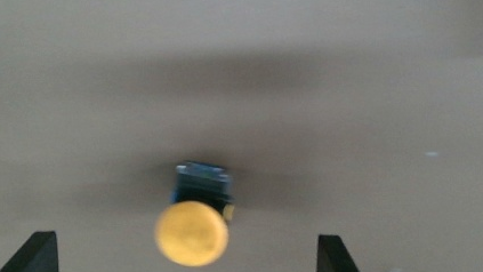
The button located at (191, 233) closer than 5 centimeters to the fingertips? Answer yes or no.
no
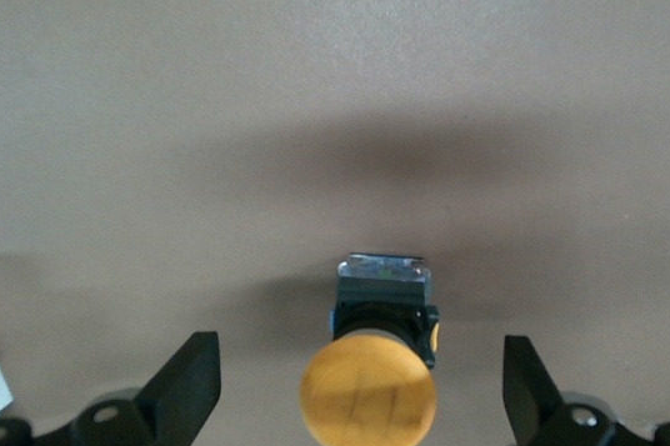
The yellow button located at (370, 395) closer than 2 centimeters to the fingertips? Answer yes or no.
no
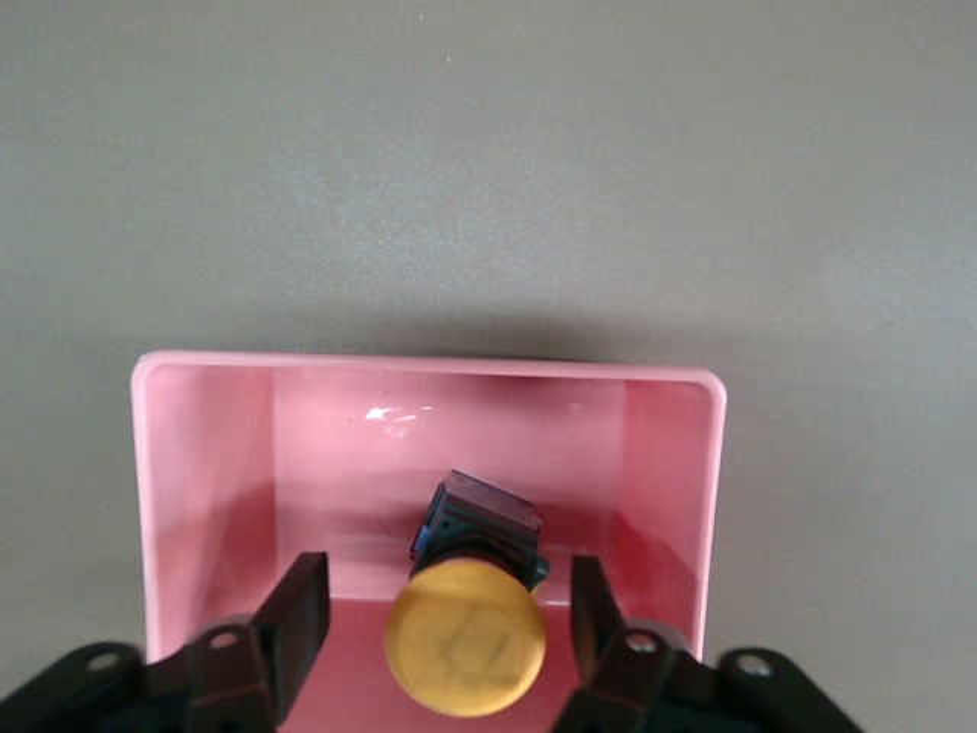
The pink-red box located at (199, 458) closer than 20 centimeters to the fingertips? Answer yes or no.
yes
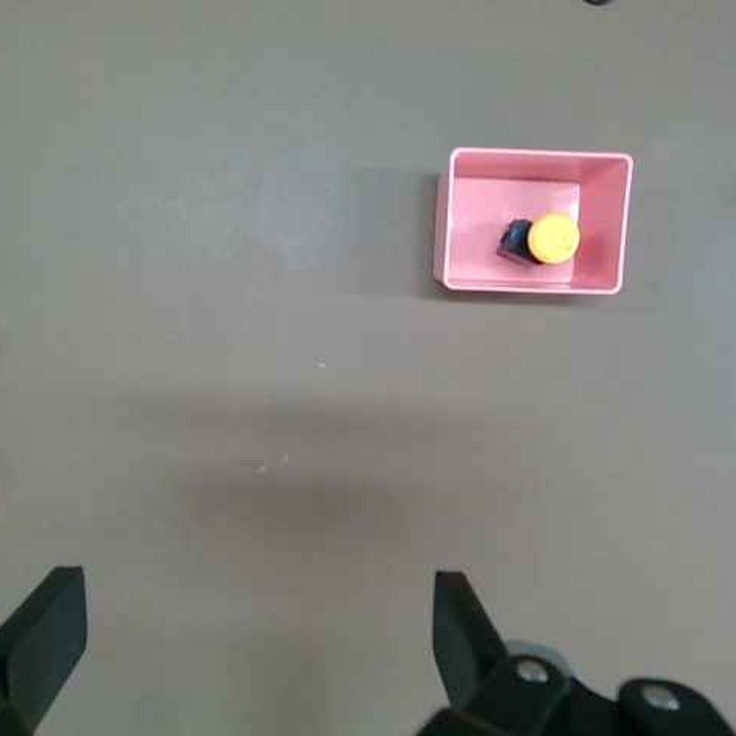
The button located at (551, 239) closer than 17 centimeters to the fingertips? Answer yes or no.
no
